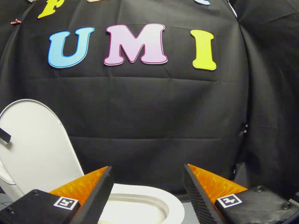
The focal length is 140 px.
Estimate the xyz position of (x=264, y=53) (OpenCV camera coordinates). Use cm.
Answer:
(76.5, -44.4, 65.2)

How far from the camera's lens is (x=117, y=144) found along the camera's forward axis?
76.5cm

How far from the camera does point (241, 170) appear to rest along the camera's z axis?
77.9 centimetres

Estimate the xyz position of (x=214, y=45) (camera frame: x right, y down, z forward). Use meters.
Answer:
(0.424, -0.492, 0.776)

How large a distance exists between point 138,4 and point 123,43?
0.402m

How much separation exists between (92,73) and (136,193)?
72.0 cm

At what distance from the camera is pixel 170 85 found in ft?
2.554

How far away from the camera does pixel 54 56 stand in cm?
70.4

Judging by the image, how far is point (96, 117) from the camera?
0.749 m

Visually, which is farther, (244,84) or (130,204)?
(244,84)

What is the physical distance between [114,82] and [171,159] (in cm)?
59.4

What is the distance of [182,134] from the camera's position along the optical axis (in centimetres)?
79.7

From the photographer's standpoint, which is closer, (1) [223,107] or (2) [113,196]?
(2) [113,196]

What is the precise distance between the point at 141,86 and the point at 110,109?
21.8cm

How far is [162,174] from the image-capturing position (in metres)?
0.797

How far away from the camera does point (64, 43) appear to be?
27.86 inches
